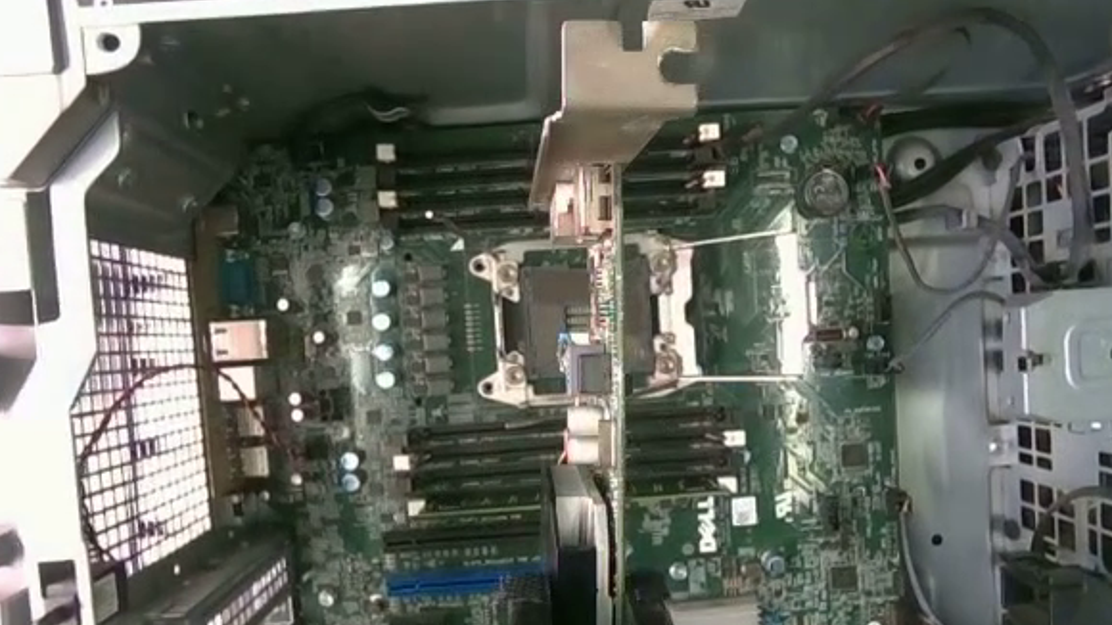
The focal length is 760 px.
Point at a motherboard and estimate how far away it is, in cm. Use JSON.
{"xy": [413, 305], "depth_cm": 34.6}
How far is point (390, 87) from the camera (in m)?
0.294
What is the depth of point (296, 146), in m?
0.342
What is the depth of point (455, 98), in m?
0.314
